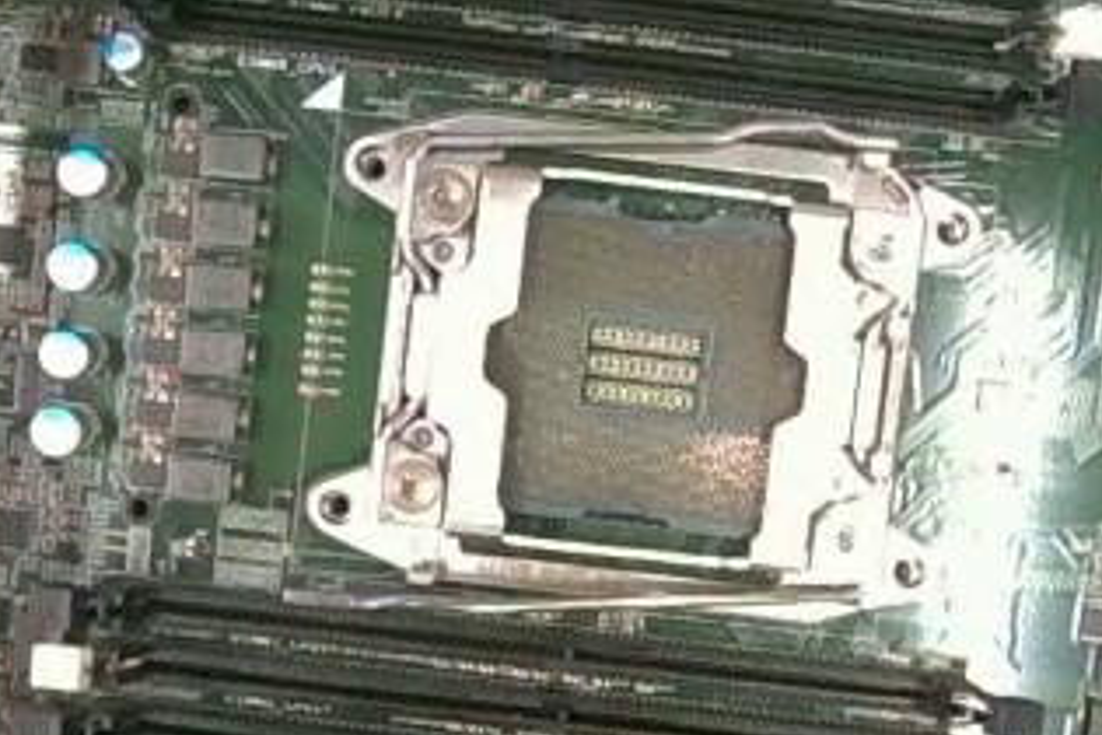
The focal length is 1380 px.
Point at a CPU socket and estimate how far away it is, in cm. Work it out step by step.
Position in the image: (645, 330)
Edges: (635, 592), (652, 134)
Apparent size = √((652 − 635)² + (592 − 134)²) = 458 px
Physical size ≈ 7.4 cm
Distance = focal length × physical size ÷ apparent size = 1380 × 7.4 ÷ 458 = 22.3 cm
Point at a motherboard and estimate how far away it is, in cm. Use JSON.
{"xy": [442, 320], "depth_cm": 21.9}
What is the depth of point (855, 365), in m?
0.222
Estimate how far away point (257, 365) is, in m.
0.227
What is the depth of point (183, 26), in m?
0.222
